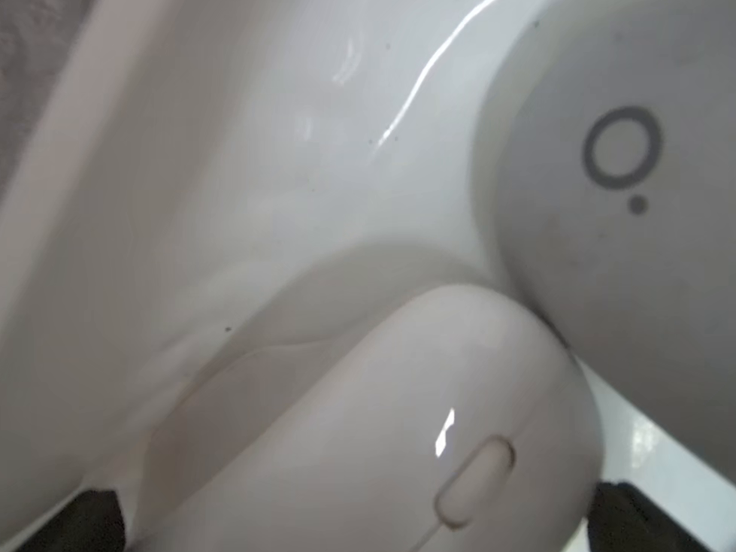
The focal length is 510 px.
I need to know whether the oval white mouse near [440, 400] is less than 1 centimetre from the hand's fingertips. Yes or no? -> no
